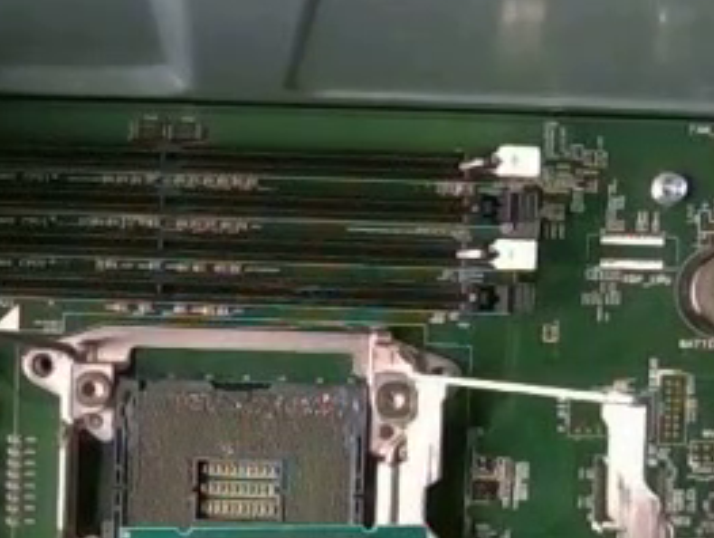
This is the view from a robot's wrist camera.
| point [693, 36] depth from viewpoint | 19.2cm |
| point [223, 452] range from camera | 25.0cm |
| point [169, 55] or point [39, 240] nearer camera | Point [169, 55] |
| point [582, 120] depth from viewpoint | 26.4cm |
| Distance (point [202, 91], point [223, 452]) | 8.4cm |
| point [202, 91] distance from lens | 24.3cm |
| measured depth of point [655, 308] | 26.4cm |
